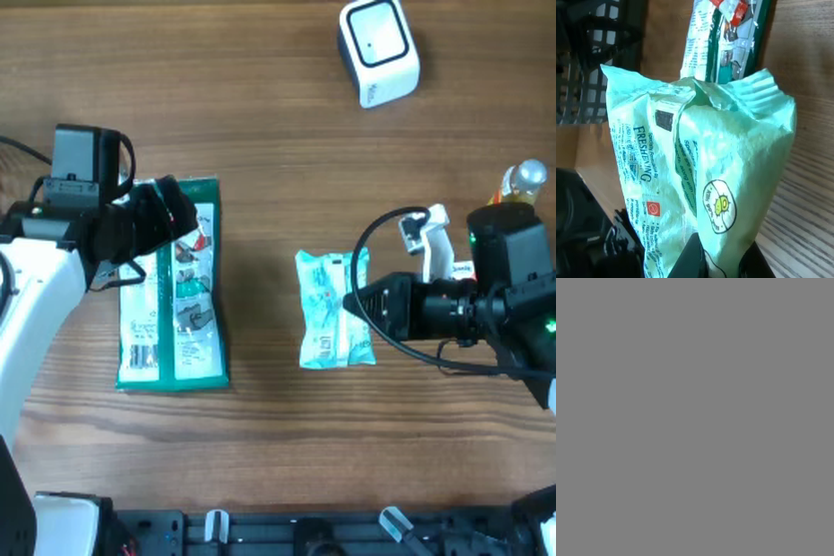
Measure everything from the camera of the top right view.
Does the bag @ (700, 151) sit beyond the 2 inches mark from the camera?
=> yes
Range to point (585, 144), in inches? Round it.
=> 32
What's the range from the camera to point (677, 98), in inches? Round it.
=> 4
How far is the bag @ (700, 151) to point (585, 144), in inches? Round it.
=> 31
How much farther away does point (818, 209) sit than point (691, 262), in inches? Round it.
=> 6
